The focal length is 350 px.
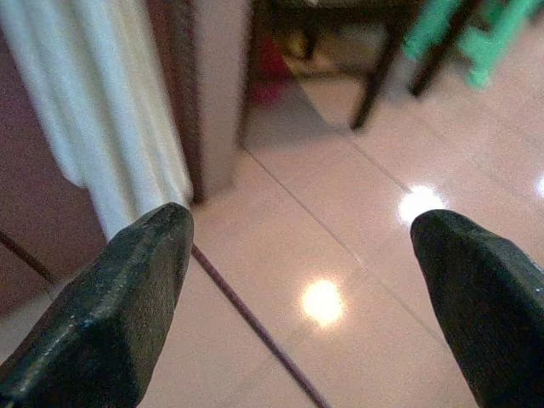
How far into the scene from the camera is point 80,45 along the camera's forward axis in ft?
0.97

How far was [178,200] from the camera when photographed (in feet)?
1.81

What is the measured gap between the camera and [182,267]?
9.1 centimetres

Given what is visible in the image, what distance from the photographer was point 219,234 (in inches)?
34.02

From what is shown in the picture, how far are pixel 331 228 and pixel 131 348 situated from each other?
0.87m

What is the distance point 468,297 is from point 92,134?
381mm

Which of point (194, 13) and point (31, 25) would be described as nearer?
point (31, 25)

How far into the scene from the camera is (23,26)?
27.7cm

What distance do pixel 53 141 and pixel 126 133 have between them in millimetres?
82

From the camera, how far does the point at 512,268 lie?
0.07m

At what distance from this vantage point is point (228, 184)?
2.917 feet

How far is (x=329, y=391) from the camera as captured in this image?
0.72 meters

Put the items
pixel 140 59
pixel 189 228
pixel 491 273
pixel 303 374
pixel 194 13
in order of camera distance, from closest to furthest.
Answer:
pixel 491 273, pixel 189 228, pixel 140 59, pixel 194 13, pixel 303 374

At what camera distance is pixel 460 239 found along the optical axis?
0.08 meters

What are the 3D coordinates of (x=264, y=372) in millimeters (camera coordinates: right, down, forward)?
(-14, 369, 729)

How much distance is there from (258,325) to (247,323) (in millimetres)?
26

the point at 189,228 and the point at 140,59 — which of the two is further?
the point at 140,59

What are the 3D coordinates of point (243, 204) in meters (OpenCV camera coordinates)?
(-0.074, 0.011, 0.907)

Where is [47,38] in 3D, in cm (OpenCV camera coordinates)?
(-18.7, -13.5, 28.5)

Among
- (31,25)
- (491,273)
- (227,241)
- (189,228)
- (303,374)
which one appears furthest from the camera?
(227,241)

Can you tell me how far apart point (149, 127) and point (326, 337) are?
0.61 m

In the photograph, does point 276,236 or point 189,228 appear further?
point 276,236

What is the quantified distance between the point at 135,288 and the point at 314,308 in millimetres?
793
